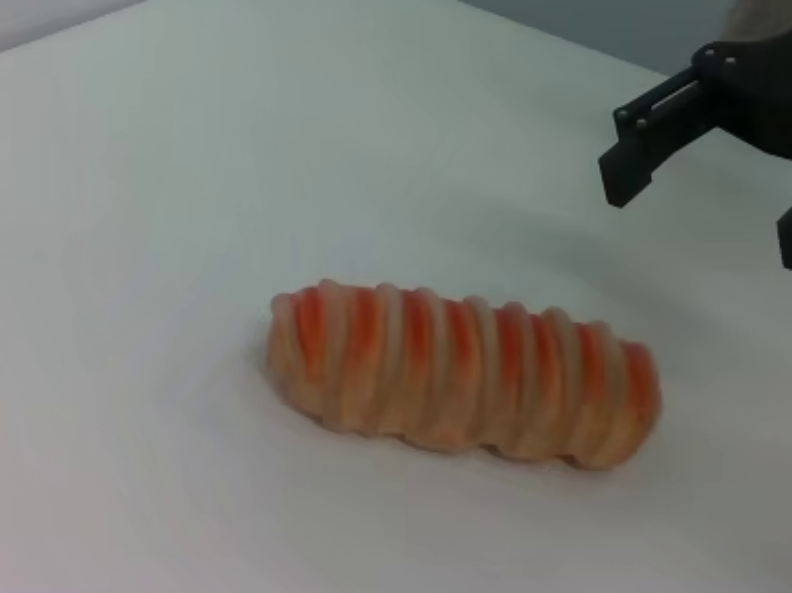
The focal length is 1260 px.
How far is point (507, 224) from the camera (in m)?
0.587
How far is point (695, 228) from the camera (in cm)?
62.8
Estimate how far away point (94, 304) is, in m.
0.455
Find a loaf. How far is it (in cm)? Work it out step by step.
Position in the image: (439, 375)
Edge pixels: (268, 346), (658, 403)
Apparent size = √((658 − 268)² + (403 − 346)²) = 394 px
Real size ≈ 13.3 cm
Distance from the camera = focal length × real size / apparent size = 1260 × 13.3 / 394 = 42.5 cm
